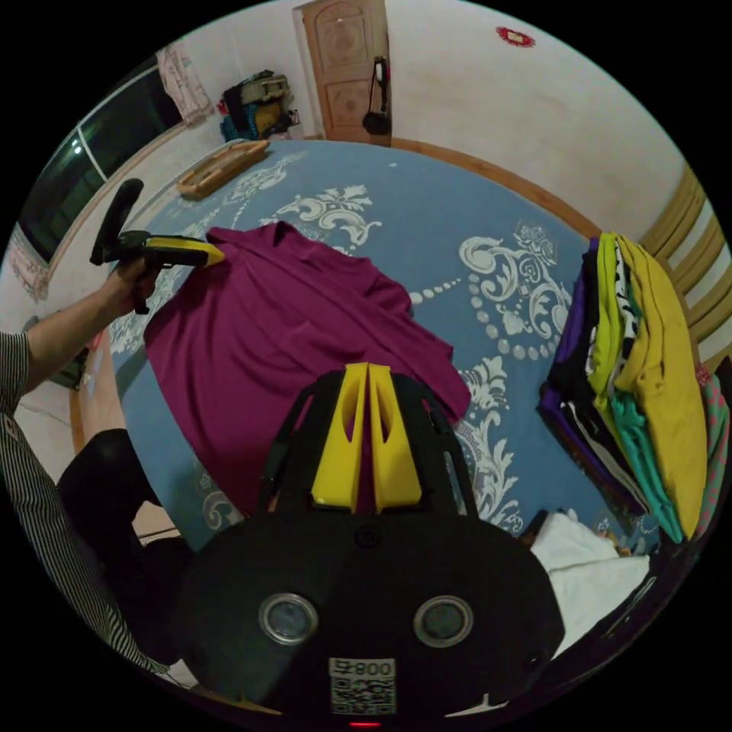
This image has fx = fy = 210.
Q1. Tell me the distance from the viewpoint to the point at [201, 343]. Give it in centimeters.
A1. approximately 32.7 centimeters

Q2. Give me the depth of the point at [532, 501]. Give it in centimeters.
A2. approximately 22.8 centimeters

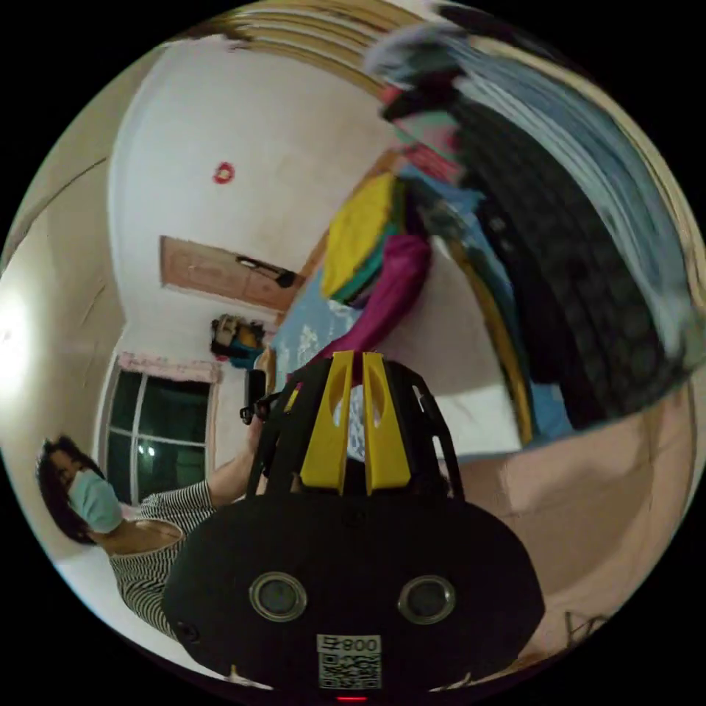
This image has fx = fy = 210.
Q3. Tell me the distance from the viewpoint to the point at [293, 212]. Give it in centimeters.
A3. approximately 247.3 centimeters

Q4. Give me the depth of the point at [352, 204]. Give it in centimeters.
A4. approximately 47.6 centimeters

